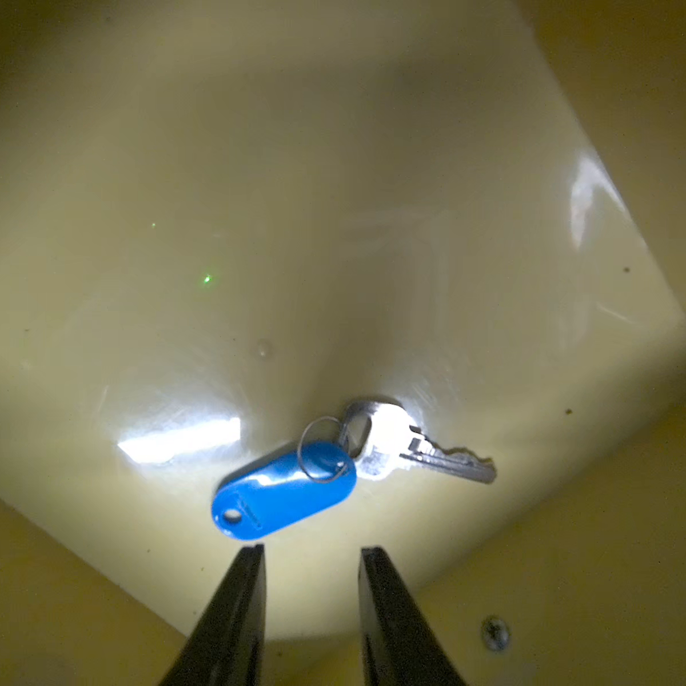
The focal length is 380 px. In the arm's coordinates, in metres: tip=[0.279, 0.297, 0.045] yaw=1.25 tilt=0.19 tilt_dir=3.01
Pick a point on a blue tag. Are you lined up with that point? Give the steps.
Blue tag: pixel (268, 498)
Going straight down, the gripper lands at: (327, 498)
Error right in the picture ≈ -0.018 m
Error up in the picture ≈ -0.001 m
Picture right, in the arm's axes = (cos(yaw), sin(yaw)) = (cos(1.25), sin(1.25)) = (0.315, 0.949)
Picture up, in the arm's axes = (-sin(yaw), cos(yaw)) = (-0.949, 0.315)
Move = error right * picture right + error up * picture up = -0.018 * (0.315, 0.949) + (-0.001) * (-0.949, 0.315) = (-0.005, -0.017) m
Target = tip + move = (0.279, 0.297) + (-0.005, -0.017) = (0.274, 0.280) m
Length of the move = sqrt((-0.005)^2 + (-0.017)^2) = 0.018 m
Lined up (within 0.02 m)? 0.018 < 0.02, so yes
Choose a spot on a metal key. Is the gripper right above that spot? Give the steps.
Metal key: pixel (398, 446)
Going straight down, the gripper lands at: (327, 498)
Error right in the picture ≈ 0.022 m
Error up in the picture ≈ 0.014 m
Picture right, in the arm's axes = (cos(yaw), sin(yaw)) = (cos(1.25), sin(1.25)) = (0.315, 0.949)
Picture up, in the arm's axes = (-sin(yaw), cos(yaw)) = (-0.949, 0.315)
Move = error right * picture right + error up * picture up = 0.022 * (0.315, 0.949) + 0.014 * (-0.949, 0.315) = (-0.006, 0.025) m
Target = tip + move = (0.279, 0.297) + (-0.006, 0.025) = (0.273, 0.322) m
Length of the move = sqrt((-0.006)^2 + 0.025^2) = 0.026 m
Lined up (within 0.02 m)? 0.026 >= 0.02, so no
